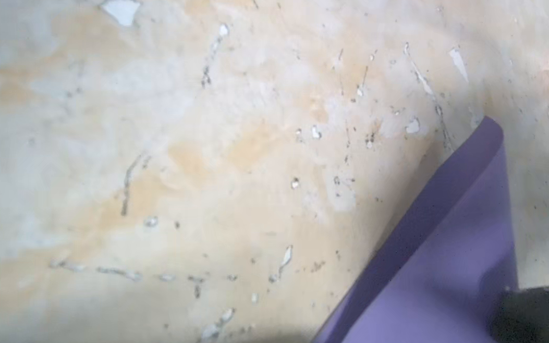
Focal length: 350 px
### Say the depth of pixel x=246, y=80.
10 centimetres.

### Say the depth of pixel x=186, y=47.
10 centimetres.

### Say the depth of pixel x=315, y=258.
10 centimetres.

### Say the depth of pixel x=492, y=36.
21 centimetres.

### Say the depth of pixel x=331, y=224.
11 centimetres.

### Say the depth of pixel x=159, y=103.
9 centimetres.

